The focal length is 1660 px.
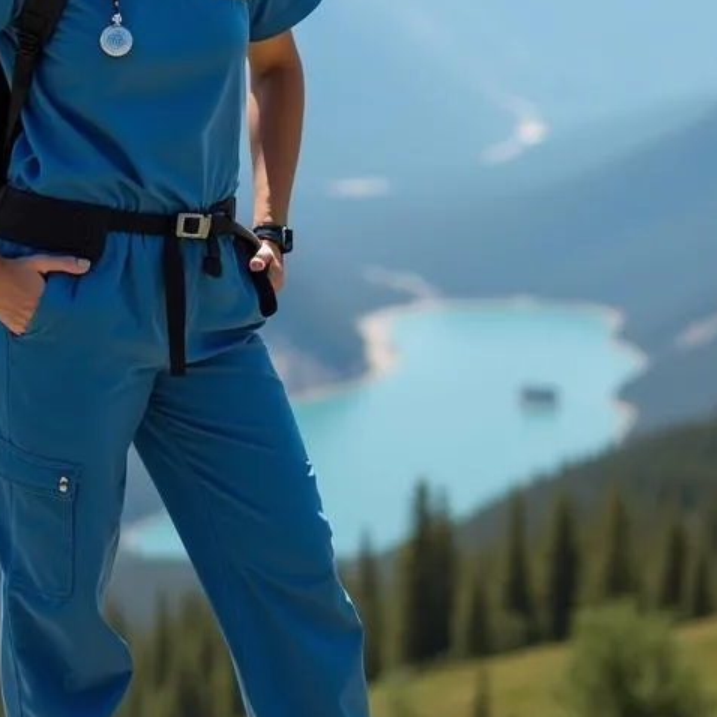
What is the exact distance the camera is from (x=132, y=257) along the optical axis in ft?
21.0

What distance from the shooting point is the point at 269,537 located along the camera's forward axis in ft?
22.5

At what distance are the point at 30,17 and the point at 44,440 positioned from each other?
64.2 inches

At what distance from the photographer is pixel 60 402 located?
640cm

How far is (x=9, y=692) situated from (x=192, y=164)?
2.33m

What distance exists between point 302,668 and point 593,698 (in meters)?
62.3

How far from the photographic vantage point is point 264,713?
7.16 meters

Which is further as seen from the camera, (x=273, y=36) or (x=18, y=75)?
(x=273, y=36)

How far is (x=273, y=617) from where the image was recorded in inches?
275

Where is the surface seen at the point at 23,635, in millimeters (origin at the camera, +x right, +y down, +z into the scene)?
(-1358, 1114, 6778)

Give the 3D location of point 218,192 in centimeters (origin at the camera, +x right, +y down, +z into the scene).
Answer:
(-57, -67, 667)

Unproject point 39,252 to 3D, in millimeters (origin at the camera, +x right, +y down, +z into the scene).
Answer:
(-1220, -403, 6291)

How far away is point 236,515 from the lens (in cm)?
686

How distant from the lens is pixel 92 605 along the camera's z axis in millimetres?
6723

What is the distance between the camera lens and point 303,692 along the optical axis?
7.07 meters

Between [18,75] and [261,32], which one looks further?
[261,32]

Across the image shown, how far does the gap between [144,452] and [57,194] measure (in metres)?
1.17

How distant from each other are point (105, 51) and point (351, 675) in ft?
9.25

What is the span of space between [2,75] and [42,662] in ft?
7.80

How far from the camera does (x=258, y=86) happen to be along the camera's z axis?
775 cm
